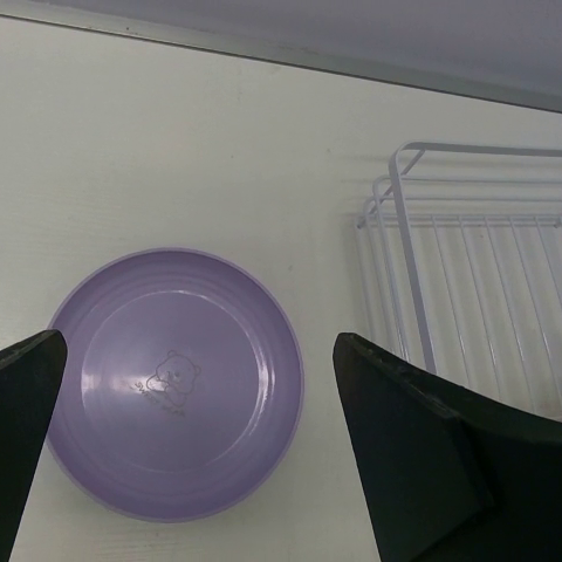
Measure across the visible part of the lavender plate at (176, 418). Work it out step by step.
Real size ≈ 19.9 cm
Opposite edges: (173, 520), (179, 251)
Apparent size = √((179 − 173)² + (520 − 251)²) = 269 px
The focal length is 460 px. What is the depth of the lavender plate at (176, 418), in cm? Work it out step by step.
Distance = focal length × real size ÷ apparent size = 460 × 19.9 ÷ 269 = 34.0 cm
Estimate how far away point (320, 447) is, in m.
0.369
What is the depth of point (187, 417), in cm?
35.2
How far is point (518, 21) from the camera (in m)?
0.459
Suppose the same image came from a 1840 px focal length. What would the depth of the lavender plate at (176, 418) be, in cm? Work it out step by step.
Distance = focal length × real size ÷ apparent size = 1840 × 19.9 ÷ 269 = 136.1 cm
